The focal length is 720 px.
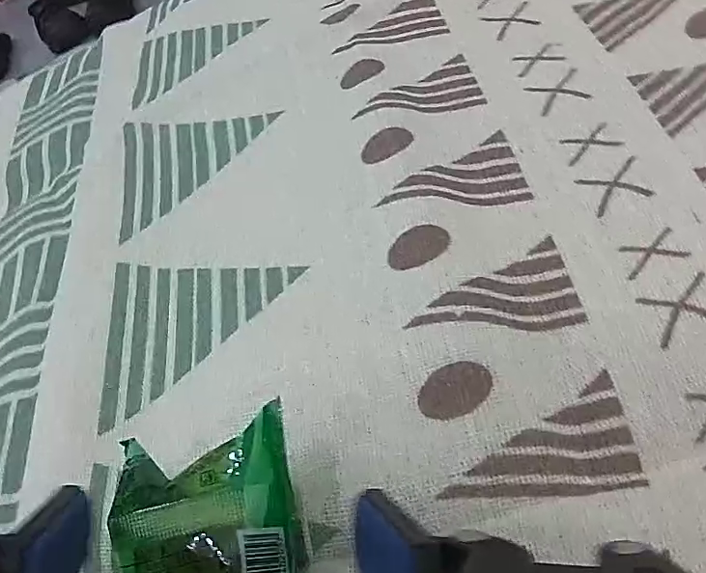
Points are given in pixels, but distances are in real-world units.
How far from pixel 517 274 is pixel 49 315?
6.46 inches

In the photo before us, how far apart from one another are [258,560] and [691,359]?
4.11 inches

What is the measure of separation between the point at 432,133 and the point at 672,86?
7.9 cm

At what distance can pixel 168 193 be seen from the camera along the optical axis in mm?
261

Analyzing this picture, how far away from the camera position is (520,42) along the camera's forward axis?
9.35 inches

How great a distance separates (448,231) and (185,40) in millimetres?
203

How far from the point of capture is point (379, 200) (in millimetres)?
216

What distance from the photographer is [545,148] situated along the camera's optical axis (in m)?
0.205

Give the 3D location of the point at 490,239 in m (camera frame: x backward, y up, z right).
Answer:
(-0.192, 0.013, 0.037)

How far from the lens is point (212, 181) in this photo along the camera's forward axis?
254mm

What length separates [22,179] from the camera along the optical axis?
31.9cm

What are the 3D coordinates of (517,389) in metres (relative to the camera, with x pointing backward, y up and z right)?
(-0.163, -0.023, 0.038)

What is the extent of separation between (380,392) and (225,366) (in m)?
0.048

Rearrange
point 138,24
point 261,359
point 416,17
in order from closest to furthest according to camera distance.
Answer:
1. point 261,359
2. point 416,17
3. point 138,24

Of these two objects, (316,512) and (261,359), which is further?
(261,359)

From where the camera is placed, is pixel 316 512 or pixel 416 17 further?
pixel 416 17

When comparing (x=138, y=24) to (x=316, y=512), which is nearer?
(x=316, y=512)

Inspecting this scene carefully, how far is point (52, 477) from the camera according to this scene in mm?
194

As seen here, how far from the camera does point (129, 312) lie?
0.227 meters

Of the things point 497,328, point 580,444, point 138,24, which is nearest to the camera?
point 580,444

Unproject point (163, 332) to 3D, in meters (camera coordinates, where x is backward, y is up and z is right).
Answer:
(-0.216, -0.014, -0.058)

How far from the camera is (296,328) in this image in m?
0.197

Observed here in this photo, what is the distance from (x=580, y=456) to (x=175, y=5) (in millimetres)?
327
